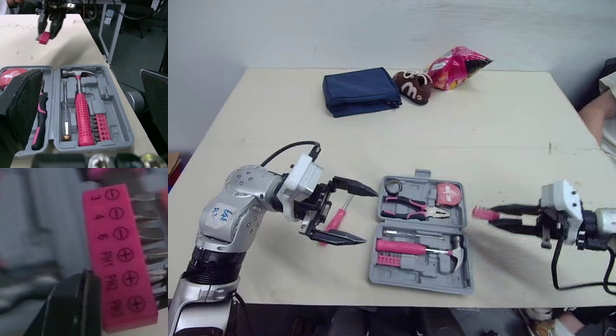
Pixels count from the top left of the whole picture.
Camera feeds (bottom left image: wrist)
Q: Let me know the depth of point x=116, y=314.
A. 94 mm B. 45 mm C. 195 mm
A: A
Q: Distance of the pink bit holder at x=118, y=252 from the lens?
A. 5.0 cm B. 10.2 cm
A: B
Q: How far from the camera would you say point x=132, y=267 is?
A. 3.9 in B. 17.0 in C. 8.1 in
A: A
